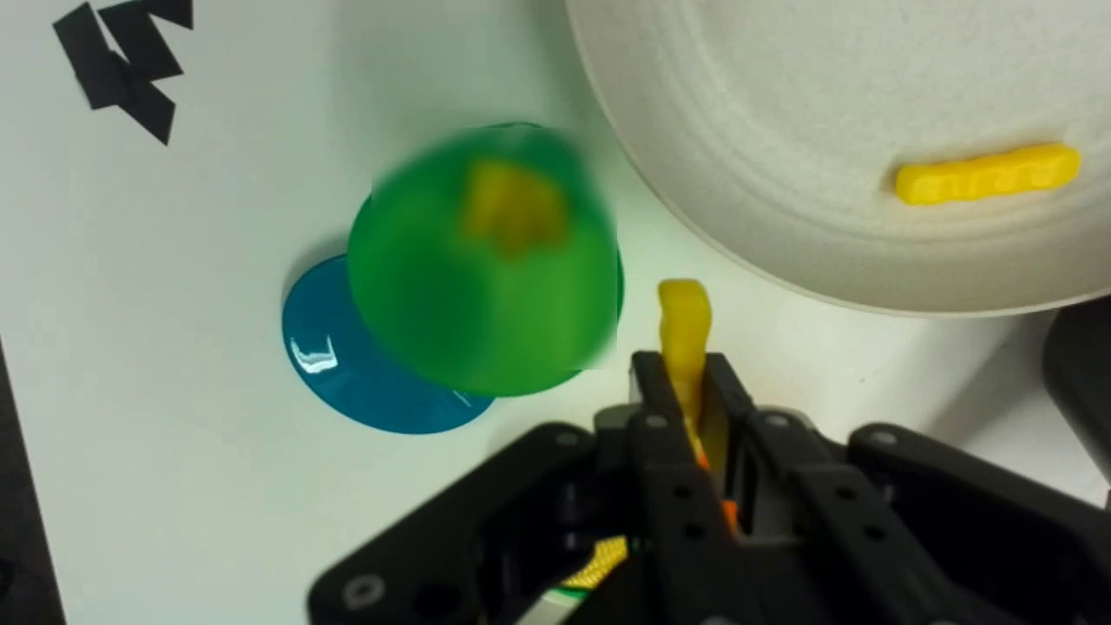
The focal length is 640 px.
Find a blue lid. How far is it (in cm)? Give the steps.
Position in the image: (391, 400)
Opposite edges: (293, 287), (439, 431)
Apparent span = √((439 − 293)² + (431 − 287)²) = 205 px
Real span ≈ 9.2 cm
Distance = focal length × real span ÷ apparent span = 640 × 9.2 ÷ 205 = 28.7 cm
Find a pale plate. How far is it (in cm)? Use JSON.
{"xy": [773, 98], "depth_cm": 21.0}
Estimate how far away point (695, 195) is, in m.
0.21
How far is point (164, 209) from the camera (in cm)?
26.2
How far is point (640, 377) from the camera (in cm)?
15.4
